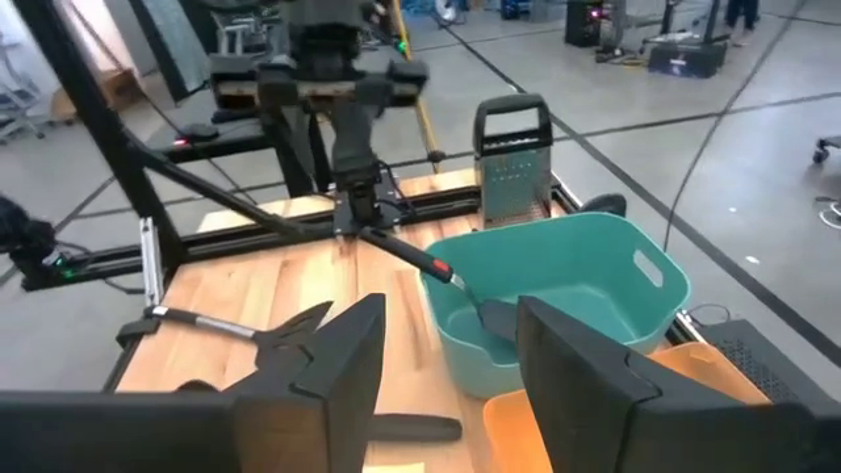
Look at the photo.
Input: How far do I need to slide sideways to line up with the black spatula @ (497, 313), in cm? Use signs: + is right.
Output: 8.7
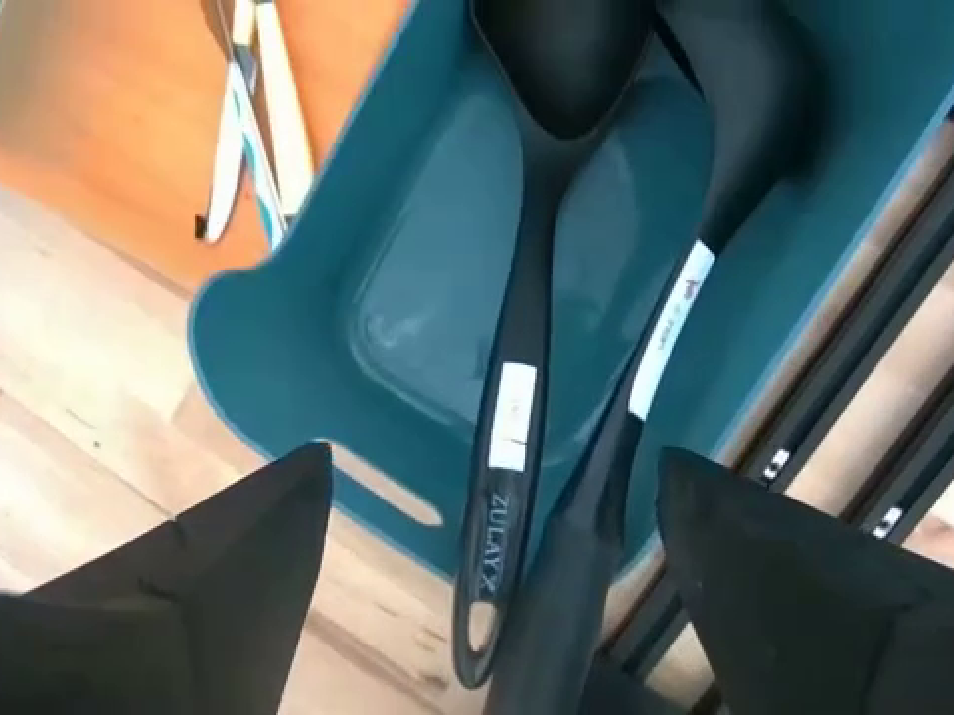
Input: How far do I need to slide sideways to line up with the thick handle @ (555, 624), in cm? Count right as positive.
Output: 2.4
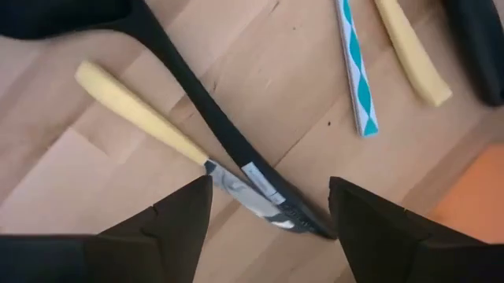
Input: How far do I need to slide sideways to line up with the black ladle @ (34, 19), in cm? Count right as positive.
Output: -14.7
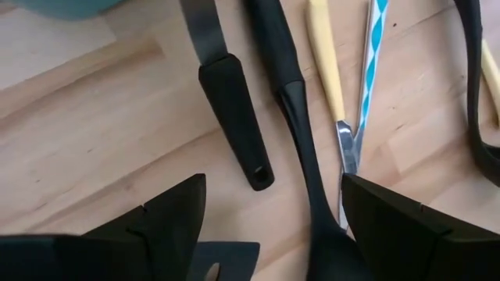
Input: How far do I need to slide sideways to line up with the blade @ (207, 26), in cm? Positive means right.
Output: -3.5
